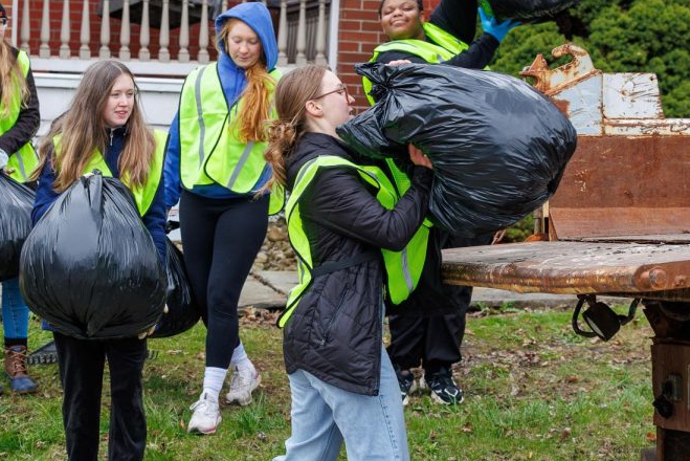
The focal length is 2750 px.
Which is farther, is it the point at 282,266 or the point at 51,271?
the point at 282,266

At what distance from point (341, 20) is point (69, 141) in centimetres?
988

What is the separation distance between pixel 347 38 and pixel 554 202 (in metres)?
10.5

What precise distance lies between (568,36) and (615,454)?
23.1ft

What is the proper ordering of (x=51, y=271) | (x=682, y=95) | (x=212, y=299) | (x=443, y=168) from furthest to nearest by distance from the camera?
(x=682, y=95) → (x=212, y=299) → (x=51, y=271) → (x=443, y=168)

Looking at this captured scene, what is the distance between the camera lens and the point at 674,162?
1056 cm

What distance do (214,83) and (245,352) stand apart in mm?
1974

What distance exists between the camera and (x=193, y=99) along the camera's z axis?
1218 centimetres

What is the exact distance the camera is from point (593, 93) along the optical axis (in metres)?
11.1

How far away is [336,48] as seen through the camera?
2064cm

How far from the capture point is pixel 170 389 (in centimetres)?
1326

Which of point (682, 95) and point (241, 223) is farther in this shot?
point (682, 95)

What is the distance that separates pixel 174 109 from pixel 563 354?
5565 mm

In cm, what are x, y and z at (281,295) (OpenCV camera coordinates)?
(-38, 39, 1653)

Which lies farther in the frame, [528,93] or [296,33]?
[296,33]

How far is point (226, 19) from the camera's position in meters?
12.2

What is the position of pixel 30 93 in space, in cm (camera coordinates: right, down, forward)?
(-152, -66, 1329)

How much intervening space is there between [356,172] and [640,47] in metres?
10.6

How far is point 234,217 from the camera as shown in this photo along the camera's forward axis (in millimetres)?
12091

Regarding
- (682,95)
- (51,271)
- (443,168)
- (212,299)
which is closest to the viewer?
(443,168)

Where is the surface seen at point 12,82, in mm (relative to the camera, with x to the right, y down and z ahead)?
(-1586, -706, 13104)

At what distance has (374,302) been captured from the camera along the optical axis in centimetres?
827

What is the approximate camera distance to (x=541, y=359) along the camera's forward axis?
14868 millimetres
